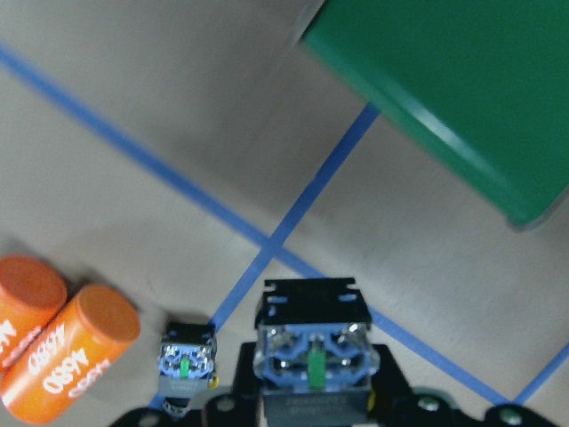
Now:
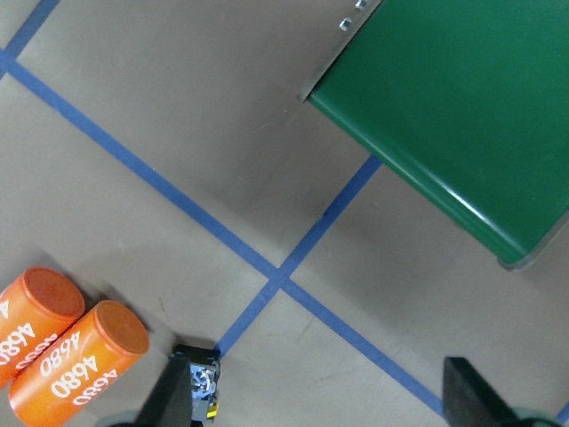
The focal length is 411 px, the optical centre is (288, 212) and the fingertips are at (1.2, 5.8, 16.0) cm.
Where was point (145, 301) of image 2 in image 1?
[130, 280]
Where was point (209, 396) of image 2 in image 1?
[208, 374]
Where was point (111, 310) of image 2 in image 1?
[95, 296]
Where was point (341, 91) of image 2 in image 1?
[340, 26]
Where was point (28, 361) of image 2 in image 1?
[14, 358]
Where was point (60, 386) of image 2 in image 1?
[52, 382]
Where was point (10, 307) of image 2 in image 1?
out of view
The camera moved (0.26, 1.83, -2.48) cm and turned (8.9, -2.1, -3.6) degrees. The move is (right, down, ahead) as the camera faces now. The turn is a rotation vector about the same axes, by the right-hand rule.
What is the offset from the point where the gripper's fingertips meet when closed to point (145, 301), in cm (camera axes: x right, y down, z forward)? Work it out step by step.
Match in image 1: (130, 280)
Lens distortion: small
Without the rotation = (130, 280) rotated by (-8.9, 2.1, 3.6) degrees = (136, 336)
Parallax in y = 336 − 301 = 35 px
Pixels from centre = 336 − 212 = 124 px
Depth = (focal length × move down − pixels from centre × move ahead) ÷ parallax = (411 × 1.83 − 124 × (-2.48)) ÷ 35 = (752.13 − (-307.52)) ÷ 35 = 1059.65 ÷ 35 = 30.3 cm
Right of the camera = (x − centre x) × depth ÷ focal length = (145 − 288) × 30.3 ÷ 411 = -10.5 cm
Down from the camera = (y − centre y) × depth ÷ focal length = (301 − 212) × 30.3 ÷ 411 = 6.6 cm
From the fingertips = (right, down, depth) − fingertips = (-10.5, 6.6, 30.3) − (1.2, 5.8, 16.0) = (-11.7, 0.8, 14.3) cm
Would the fingertips close on that exact spot? no
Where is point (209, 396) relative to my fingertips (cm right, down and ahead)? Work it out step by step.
Match in image 1: (208, 374)
Lens distortion: small
Without the rotation = (208, 374) rotated by (-8.9, 2.1, 3.6) degrees = (205, 446)
Parallax in y = 446 − 396 = 50 px
Pixels from centre = 446 − 212 = 234 px
Depth = (focal length × move down − pixels from centre × move ahead) ÷ parallax = (411 × 1.83 − 234 × (-2.48)) ÷ 50 = (752.13 − (-580.32)) ÷ 50 = 1332.45 ÷ 50 = 26.6 cm
Right of the camera = (x − centre x) × depth ÷ focal length = (209 − 288) × 26.6 ÷ 411 = -5.1 cm
Down from the camera = (y − centre y) × depth ÷ focal length = (396 − 212) × 26.6 ÷ 411 = 11.9 cm
From the fingertips = (right, down, depth) − fingertips = (-5.1, 11.9, 26.6) − (1.2, 5.8, 16.0) = (-6.3, 6.1, 10.6) cm
Would the fingertips close on that exact spot? no
